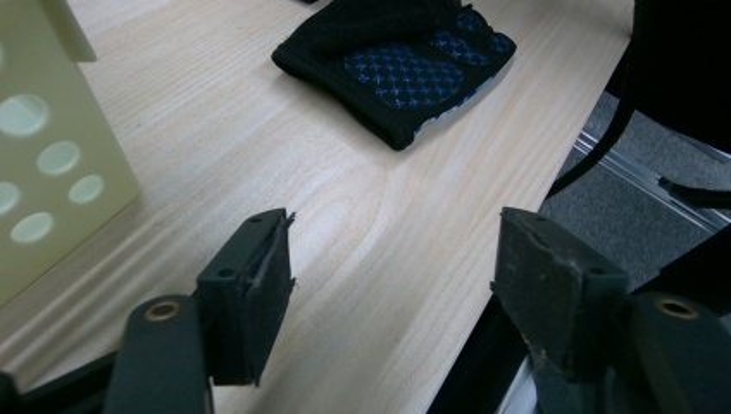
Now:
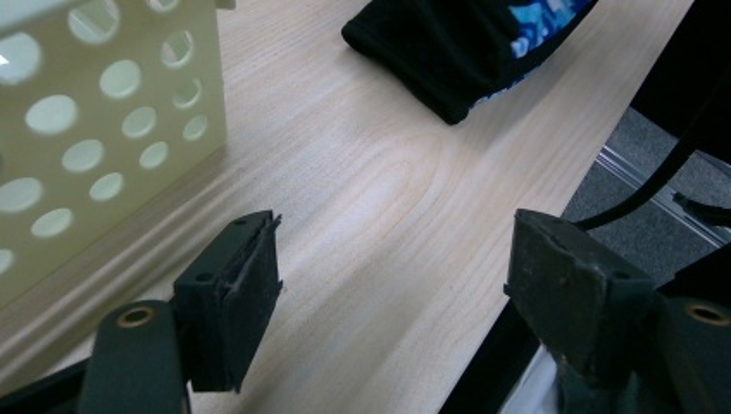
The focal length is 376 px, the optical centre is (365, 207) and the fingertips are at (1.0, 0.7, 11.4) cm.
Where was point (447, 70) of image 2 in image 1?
[389, 91]
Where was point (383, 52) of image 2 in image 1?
[318, 78]
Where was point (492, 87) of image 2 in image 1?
[440, 106]
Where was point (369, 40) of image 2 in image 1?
[302, 66]
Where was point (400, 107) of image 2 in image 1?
[341, 135]
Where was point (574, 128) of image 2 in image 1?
[535, 141]
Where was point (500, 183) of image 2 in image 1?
[453, 213]
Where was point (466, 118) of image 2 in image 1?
[412, 142]
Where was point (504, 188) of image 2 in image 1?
[457, 218]
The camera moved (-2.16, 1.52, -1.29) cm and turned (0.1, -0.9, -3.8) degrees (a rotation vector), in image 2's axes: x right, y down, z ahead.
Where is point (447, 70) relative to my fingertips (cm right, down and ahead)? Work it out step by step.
In image 1: (389, 91)
Lens distortion: small
Corrected for the turn = (389, 91) rotated by (-0.1, 0.9, 3.8) degrees = (403, 94)
Shift in x = 403 − 447 = -44 px
Pixels from centre = 403 − 365 = 38 px
Depth = (focal length × move right − pixels from centre × move ahead) / shift = (376 × (-2.16) − 38 × (-1.29)) / (-44) = (-812.16 − (-49.02)) / (-44) = -763.14 / (-44) = 17.3 cm
Right of the camera = (x − centre x) × depth / focal length = (447 − 365) × 17.3 / 376 = 3.8 cm
Down from the camera = (y − centre y) × depth / focal length = (70 − 207) × 17.3 / 376 = -6.3 cm
From the fingertips = (right, down, depth) − fingertips = (3.8, -6.3, 17.3) − (1.0, 0.7, 11.4) = (2.8, -7.0, 5.9) cm
Between the fingers? no
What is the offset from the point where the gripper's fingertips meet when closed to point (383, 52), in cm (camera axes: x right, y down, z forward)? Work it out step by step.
In image 1: (318, 78)
Lens distortion: small
Corrected for the turn = (318, 78) rotated by (-0.1, 0.9, 3.8) degrees = (333, 76)
Shift in x = 333 − 383 = -50 px
Pixels from centre = 333 − 365 = -32 px
Depth = (focal length × move right − pixels from centre × move ahead) / shift = (376 × (-2.16) − (-32) × (-1.29)) / (-50) = (-812.16 − 41.28) / (-50) = -853.44 / (-50) = 17.1 cm
Right of the camera = (x − centre x) × depth / focal length = (383 − 365) × 17.1 / 376 = 0.8 cm
Down from the camera = (y − centre y) × depth / focal length = (52 − 207) × 17.1 / 376 = -7.0 cm
From the fingertips = (right, down, depth) − fingertips = (0.8, -7.0, 17.1) − (1.0, 0.7, 11.4) = (-0.2, -7.7, 5.7) cm
Between the fingers? no
